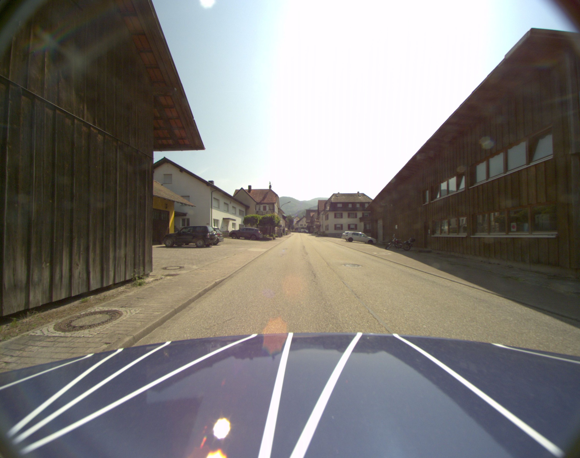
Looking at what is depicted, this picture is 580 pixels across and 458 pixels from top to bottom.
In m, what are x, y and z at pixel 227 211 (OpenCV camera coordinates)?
(-10.06, -3.12, 32.22)

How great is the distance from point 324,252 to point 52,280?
523 inches

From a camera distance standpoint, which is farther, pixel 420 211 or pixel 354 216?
pixel 354 216

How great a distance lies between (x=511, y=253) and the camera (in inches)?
304

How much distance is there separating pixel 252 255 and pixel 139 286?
8070 mm

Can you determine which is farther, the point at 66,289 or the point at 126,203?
the point at 126,203

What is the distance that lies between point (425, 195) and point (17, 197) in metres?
19.3

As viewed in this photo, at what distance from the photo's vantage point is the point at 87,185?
13.6 feet

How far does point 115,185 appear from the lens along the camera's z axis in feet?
15.8

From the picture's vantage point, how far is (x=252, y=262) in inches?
419

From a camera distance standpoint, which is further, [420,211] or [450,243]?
[420,211]

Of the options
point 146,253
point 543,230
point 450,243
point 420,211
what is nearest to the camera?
point 146,253

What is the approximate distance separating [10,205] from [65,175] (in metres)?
0.97

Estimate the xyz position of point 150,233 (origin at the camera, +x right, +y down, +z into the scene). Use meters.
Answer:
(-4.16, 0.06, 6.03)

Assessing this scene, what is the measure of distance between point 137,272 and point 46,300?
1.98 m

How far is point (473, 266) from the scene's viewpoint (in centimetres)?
916

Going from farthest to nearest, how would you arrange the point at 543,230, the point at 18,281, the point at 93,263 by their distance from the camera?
the point at 543,230
the point at 93,263
the point at 18,281

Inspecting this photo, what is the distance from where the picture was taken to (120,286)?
496 cm

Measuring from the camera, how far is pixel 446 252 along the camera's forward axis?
12.5m

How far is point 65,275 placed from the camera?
12.4 feet

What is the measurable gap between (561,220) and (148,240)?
39.6 ft

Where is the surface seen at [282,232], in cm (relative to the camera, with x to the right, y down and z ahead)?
(-196, 18, 4820)

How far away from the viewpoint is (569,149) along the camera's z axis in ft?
18.8
